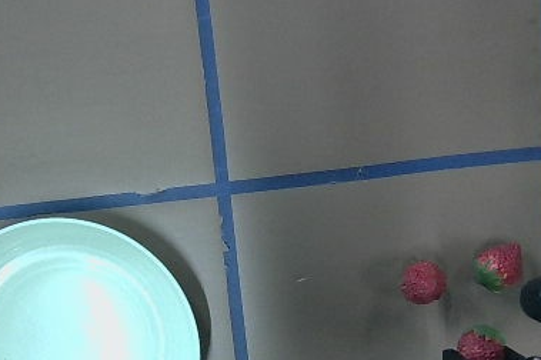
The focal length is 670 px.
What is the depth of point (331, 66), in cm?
47.0
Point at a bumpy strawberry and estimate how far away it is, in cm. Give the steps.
Location: (497, 265)
Edges: (476, 267), (521, 267)
Apparent size = 521 - 476 = 45 px
True size ~ 3.0 cm
Depth = focal length * true size / apparent size = 670 * 3.0 / 45 = 44.7 cm
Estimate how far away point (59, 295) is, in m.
0.492
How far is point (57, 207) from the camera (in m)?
0.488
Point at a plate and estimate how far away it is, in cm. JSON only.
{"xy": [56, 300], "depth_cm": 49.3}
